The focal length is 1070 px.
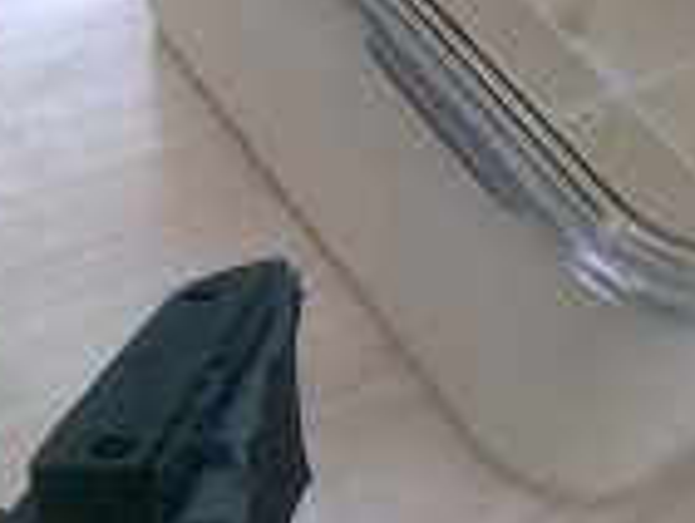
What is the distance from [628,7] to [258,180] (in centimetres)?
11.4

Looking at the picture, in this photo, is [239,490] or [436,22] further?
[436,22]

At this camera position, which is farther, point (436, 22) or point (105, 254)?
point (105, 254)

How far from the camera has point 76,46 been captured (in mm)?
285

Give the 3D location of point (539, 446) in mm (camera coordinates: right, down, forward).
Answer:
(38, 36, 206)

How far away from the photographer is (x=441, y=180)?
188mm

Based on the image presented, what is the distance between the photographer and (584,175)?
0.162 meters

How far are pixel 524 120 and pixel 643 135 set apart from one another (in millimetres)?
65

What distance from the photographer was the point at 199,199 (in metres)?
0.259

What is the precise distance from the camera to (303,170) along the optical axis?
0.795 ft

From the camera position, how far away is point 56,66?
0.280m

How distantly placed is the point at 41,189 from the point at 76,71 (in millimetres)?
40

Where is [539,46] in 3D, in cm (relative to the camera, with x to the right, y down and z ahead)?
(4.4, -4.9, 24.2)

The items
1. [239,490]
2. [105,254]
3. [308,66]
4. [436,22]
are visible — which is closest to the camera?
[239,490]

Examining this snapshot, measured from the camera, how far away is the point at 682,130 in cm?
25.0

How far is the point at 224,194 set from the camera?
26.0 cm

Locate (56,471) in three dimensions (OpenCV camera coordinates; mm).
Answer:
(-18, 13, 71)

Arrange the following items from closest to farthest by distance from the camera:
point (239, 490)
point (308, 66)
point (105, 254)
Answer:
point (239, 490) < point (308, 66) < point (105, 254)

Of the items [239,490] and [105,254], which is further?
[105,254]

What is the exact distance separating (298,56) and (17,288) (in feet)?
0.256

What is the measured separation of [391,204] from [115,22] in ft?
0.393

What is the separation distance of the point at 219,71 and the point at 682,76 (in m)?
0.108

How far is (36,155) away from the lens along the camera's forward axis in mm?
261
